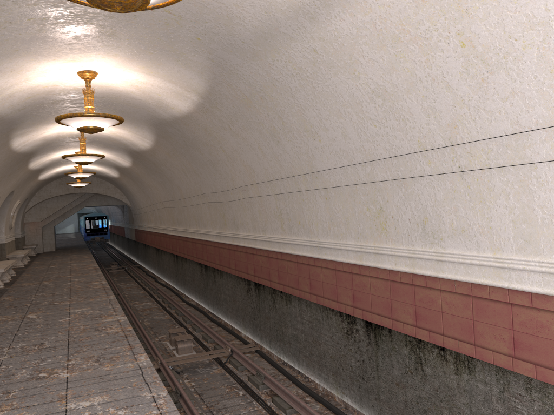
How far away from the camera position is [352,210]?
19.3 feet

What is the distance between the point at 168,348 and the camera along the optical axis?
33.6 ft

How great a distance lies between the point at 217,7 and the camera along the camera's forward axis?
4873 mm

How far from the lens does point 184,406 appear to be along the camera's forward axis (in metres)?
6.57

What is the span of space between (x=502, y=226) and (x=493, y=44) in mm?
1437

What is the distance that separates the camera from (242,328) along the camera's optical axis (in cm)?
1061

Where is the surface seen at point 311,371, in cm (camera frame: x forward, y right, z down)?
(752, 55, 257)

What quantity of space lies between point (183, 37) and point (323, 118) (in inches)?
77.7

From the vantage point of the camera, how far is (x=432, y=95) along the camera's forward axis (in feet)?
13.2

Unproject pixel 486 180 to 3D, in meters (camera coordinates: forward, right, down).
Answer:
(3.93, 1.71, -0.22)

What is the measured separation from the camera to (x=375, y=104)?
4695mm

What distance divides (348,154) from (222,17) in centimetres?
205

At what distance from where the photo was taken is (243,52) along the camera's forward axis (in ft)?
18.3

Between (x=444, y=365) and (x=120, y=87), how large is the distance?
22.0ft

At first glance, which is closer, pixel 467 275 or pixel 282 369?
pixel 467 275

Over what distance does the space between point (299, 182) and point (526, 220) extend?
3687mm

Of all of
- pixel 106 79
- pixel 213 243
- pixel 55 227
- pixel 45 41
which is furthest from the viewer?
pixel 55 227

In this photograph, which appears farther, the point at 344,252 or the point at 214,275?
the point at 214,275

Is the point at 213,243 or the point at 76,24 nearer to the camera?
the point at 76,24

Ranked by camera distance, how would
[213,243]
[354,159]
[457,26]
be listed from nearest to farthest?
[457,26]
[354,159]
[213,243]

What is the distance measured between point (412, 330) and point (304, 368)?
3.16 meters

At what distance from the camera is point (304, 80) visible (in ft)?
17.4

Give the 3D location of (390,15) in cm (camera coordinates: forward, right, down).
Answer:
(378, 90, -151)
